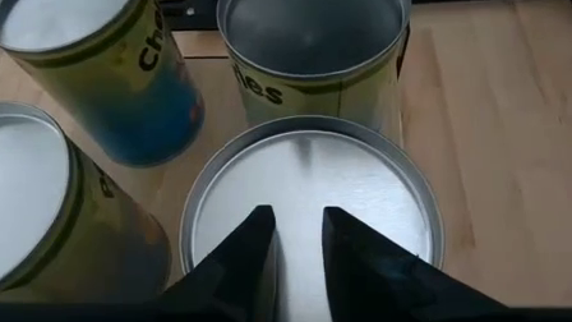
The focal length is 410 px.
The separation between the fingertips and the can at 70,15 measures 0.126 m.
